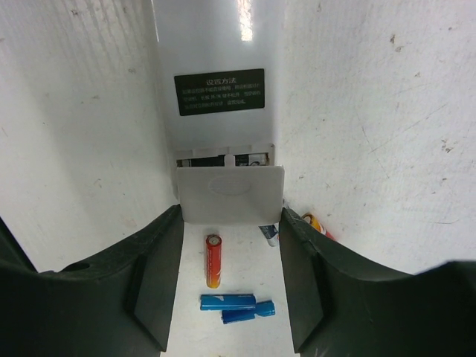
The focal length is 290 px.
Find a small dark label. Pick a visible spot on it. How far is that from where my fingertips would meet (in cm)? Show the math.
Where the fingertips would meet: at (230, 214), depth ≈ 14.9 cm
Small dark label: at (217, 92), depth ≈ 12.2 cm
Forward = object depth - fingertip depth = 12.2 - 14.9 = -2.7 cm
Right of the fingertips ≈ -0.5 cm
Down from the fingertips ≈ -5.4 cm
Distance = √(forward² + right² + down²) = √((-2.7)² + (-0.5)² + (-5.4)²) = 6.1 cm
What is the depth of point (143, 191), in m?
0.165
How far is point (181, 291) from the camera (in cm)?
21.8
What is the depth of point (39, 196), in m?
0.158
